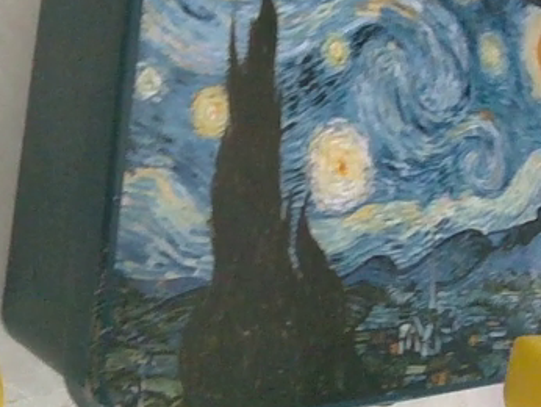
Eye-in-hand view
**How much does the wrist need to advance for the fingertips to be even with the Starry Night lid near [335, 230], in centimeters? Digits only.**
5.9

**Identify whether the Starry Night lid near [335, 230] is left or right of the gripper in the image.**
right

